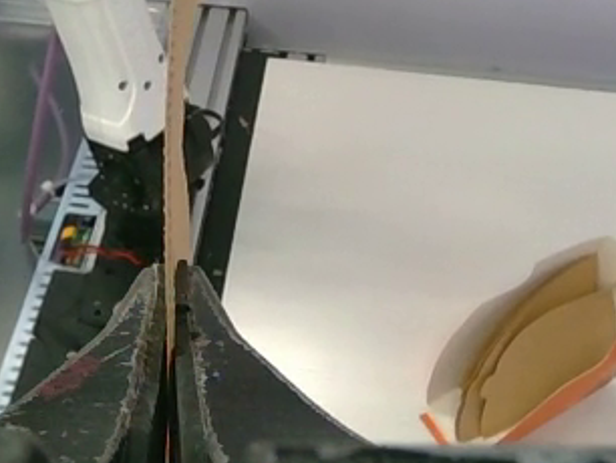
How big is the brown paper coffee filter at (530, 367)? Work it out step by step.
Real size ≈ 11.0 cm
Edge pixels: (483, 403), (614, 306)
Size in the image = √((614 − 483)² + (403 − 306)²) = 163 px
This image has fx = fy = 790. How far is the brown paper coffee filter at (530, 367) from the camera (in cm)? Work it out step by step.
Distance = focal length × real size / size in the image = 790 × 11.0 / 163 = 53.3 cm
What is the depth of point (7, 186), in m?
0.727
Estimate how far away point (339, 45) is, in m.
0.883
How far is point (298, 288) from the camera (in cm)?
65.1
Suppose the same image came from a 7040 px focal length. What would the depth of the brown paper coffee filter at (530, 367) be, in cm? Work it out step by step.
Distance = focal length × real size / size in the image = 7040 × 11.0 / 163 = 475.1 cm
